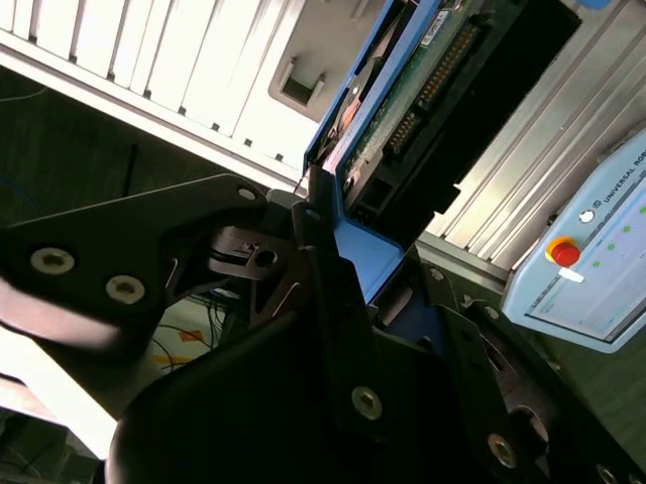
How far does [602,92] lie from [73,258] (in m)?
0.536

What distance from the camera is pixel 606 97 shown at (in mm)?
439

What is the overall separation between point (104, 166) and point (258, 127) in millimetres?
1116

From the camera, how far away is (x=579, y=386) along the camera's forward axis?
1930mm

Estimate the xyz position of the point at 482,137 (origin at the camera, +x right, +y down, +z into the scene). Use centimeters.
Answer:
(4.8, -3.0, 11.8)

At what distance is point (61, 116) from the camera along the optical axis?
125.8 cm

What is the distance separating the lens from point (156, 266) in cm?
7.5

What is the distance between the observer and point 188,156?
1.319 meters

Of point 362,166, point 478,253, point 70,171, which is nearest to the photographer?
point 362,166

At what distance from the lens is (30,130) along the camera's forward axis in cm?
128.4

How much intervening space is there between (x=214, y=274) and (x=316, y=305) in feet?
0.132

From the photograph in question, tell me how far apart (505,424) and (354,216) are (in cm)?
7.4

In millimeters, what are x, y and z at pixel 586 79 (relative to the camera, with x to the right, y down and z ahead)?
(289, -175, 430)

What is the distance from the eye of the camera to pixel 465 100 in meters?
0.114

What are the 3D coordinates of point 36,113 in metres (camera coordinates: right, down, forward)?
(-0.905, -0.401, 1.254)

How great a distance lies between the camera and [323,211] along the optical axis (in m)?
0.127

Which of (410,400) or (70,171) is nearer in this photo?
(410,400)

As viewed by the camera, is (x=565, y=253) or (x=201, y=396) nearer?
(x=201, y=396)

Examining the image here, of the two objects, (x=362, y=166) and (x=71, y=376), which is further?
(x=362, y=166)

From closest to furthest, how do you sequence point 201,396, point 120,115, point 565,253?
point 201,396
point 120,115
point 565,253

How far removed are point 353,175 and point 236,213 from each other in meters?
0.051

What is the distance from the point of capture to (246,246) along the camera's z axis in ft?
0.355

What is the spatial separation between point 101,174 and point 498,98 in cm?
149.6
